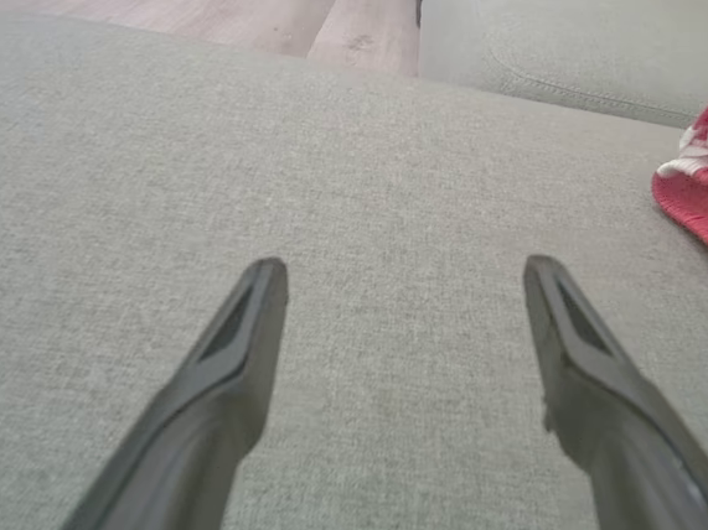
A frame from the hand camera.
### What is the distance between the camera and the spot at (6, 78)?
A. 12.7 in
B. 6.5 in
A

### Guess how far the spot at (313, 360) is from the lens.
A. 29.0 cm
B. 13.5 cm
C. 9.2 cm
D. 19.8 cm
D

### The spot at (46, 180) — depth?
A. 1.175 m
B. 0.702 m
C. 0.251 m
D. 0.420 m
C

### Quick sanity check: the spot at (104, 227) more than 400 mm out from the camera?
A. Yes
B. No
B

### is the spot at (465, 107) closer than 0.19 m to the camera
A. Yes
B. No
B

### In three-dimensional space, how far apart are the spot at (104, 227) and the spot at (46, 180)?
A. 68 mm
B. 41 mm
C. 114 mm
B

